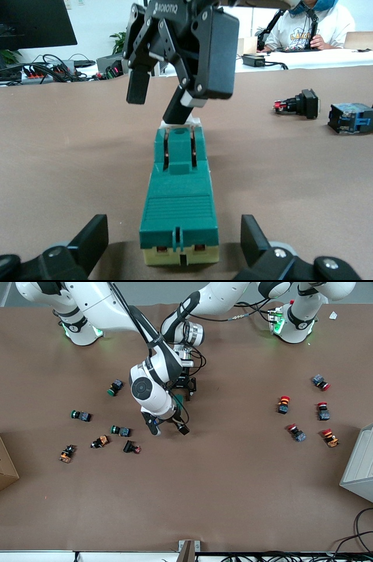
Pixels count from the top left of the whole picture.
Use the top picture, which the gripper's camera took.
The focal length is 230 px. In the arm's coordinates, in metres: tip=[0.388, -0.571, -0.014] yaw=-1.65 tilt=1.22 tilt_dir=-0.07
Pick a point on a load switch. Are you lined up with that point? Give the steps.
Load switch: pixel (181, 204)
Spot straight below the gripper: (174, 227)
Error right in the picture ≈ 0.007 m
Error up in the picture ≈ -0.014 m, after correcting for the viewing angle (in raw pixels, the point is above the landing spot)
Picture right, in the arm's axes = (cos(yaw), sin(yaw)) = (cos(-1.65), sin(-1.65)) = (-0.079, -0.997)
Picture up, in the arm's axes = (-sin(yaw), cos(yaw)) = (0.997, -0.079)
Move = error right × picture right + error up × picture up = 0.007 × (-0.079, -0.997) + (-0.014) × (0.997, -0.079) = (-0.015, -0.006) m
Target = tip + move = (0.388, -0.571) + (-0.015, -0.006) = (0.373, -0.577) m
Length of the move = √((-0.015)² + (-0.006)²) = 0.016 m
Lined up (within 0.02 m)? 0.016 < 0.02, so yes
